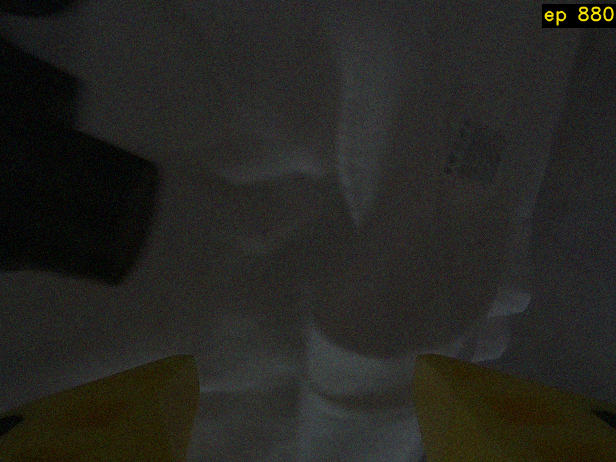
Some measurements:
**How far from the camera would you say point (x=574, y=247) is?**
Around 9.1 in.

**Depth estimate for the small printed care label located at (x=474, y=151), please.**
6.7 in, roughly.

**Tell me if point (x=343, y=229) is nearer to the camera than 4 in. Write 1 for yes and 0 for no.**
0

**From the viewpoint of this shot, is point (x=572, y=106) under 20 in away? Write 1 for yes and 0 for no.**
1

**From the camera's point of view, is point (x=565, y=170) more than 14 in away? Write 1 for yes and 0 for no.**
0

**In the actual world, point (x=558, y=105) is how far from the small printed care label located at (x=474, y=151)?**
approx 2.7 in

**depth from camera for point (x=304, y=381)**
Its depth is about 6.4 in.

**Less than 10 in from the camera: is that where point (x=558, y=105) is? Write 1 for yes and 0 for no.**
1

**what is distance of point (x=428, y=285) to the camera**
7.2 in, roughly.

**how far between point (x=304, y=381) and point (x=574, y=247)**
I get 7.4 in.

